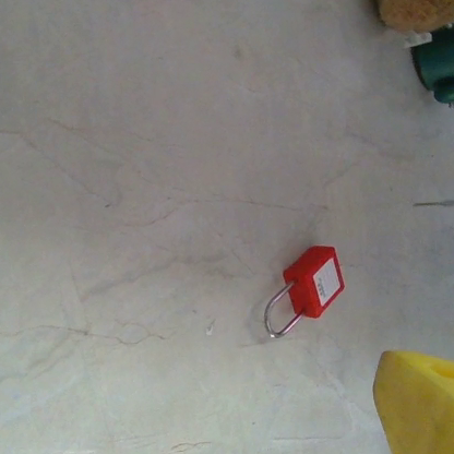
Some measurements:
If I flick the red padlock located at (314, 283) sideways toward whichever left-or-right border of the image is closest, does it go right or left?
Right
During a right-to-left gripper sweep in the camera's view, is the red padlock reached after or before the gripper's present spot?
Before
